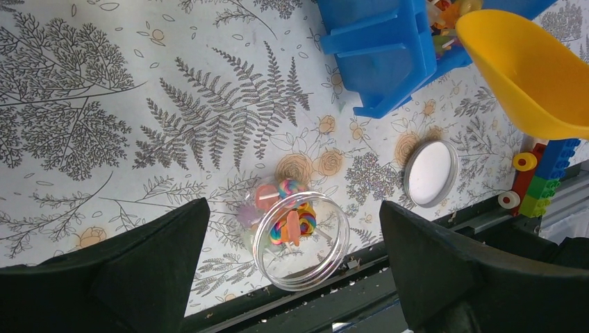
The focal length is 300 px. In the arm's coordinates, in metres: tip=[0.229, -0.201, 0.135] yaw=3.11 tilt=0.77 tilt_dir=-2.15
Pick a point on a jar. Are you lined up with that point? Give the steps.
Jar: at (295, 266)
Where the gripper would land, going straight down: (228, 160)
Gap right in the picture: about 0.066 m
Gap up in the picture: about -0.122 m
Picture right, in the arm's axes = (cos(yaw), sin(yaw)) = (cos(3.11), sin(3.11)) = (-1.000, 0.032)
Picture up, in the arm's axes = (-sin(yaw), cos(yaw)) = (-0.032, -1.000)
Move = gap right * picture right + gap up * picture up = 0.066 * (-1.000, 0.032) + (-0.122) * (-0.032, -1.000) = (-0.062, 0.124) m
Target = tip + move = (0.229, -0.201) + (-0.062, 0.124) = (0.167, -0.077) m
Length of the move = sqrt((-0.062)^2 + 0.124^2) = 0.139 m
Lined up (within 0.02 m)? 0.139 >= 0.02, so no
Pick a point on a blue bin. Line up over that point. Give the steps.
Blue bin: at (379, 43)
Where the gripper would land, going straight down: (228, 160)
Gap right in the picture: about 0.084 m
Gap up in the picture: about 0.089 m
Picture right, in the arm's axes = (cos(yaw), sin(yaw)) = (cos(3.11), sin(3.11)) = (-1.000, 0.032)
Picture up, in the arm's axes = (-sin(yaw), cos(yaw)) = (-0.032, -1.000)
Move = gap right * picture right + gap up * picture up = 0.084 * (-1.000, 0.032) + 0.089 * (-0.032, -1.000) = (-0.087, -0.086) m
Target = tip + move = (0.229, -0.201) + (-0.087, -0.086) = (0.142, -0.287) m
Length of the move = sqrt((-0.087)^2 + (-0.086)^2) = 0.122 m
Lined up already (within 0.02 m)? 0.122 >= 0.02, so no
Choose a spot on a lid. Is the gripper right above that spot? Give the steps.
Lid: at (432, 164)
Where the gripper would land, going straight down: (228, 160)
Gap right in the picture: about 0.253 m
Gap up in the picture: about -0.028 m
Picture right, in the arm's axes = (cos(yaw), sin(yaw)) = (cos(3.11), sin(3.11)) = (-1.000, 0.032)
Picture up, in the arm's axes = (-sin(yaw), cos(yaw)) = (-0.032, -1.000)
Move = gap right * picture right + gap up * picture up = 0.253 * (-1.000, 0.032) + (-0.028) * (-0.032, -1.000) = (-0.252, 0.036) m
Target = tip + move = (0.229, -0.201) + (-0.252, 0.036) = (-0.023, -0.165) m
Length of the move = sqrt((-0.252)^2 + 0.036^2) = 0.255 m
Lined up (within 0.02 m)? 0.255 >= 0.02, so no
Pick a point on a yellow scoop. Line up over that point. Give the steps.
Yellow scoop: at (534, 73)
Where the gripper would land, going straight down: (228, 160)
Gap right in the picture: about 0.198 m
Gap up in the picture: about 0.071 m
Picture right, in the arm's axes = (cos(yaw), sin(yaw)) = (cos(3.11), sin(3.11)) = (-1.000, 0.032)
Picture up, in the arm's axes = (-sin(yaw), cos(yaw)) = (-0.032, -1.000)
Move = gap right * picture right + gap up * picture up = 0.198 * (-1.000, 0.032) + 0.071 * (-0.032, -1.000) = (-0.200, -0.065) m
Target = tip + move = (0.229, -0.201) + (-0.200, -0.065) = (0.029, -0.266) m
Length of the move = sqrt((-0.200)^2 + (-0.065)^2) = 0.210 m
Lined up already (within 0.02 m)? 0.210 >= 0.02, so no
